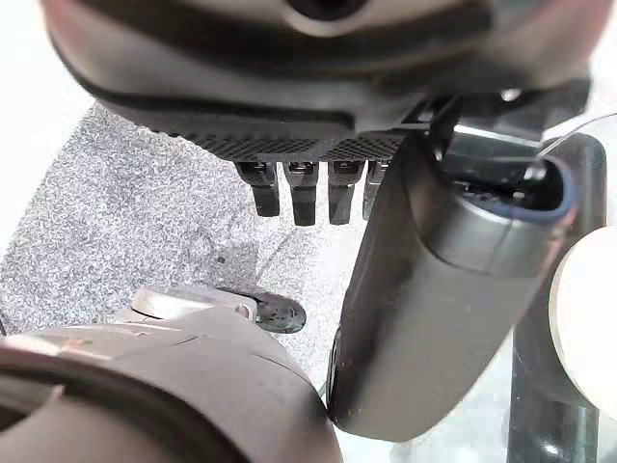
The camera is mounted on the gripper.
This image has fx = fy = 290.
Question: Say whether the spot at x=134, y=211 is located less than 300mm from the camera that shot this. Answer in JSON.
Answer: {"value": false}

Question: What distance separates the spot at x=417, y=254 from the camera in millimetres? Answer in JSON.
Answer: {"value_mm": 54}

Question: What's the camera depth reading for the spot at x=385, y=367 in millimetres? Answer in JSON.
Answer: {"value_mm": 72}

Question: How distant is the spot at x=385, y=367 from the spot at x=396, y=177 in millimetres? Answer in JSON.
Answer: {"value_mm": 46}

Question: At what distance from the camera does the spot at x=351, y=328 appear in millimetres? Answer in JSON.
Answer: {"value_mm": 78}

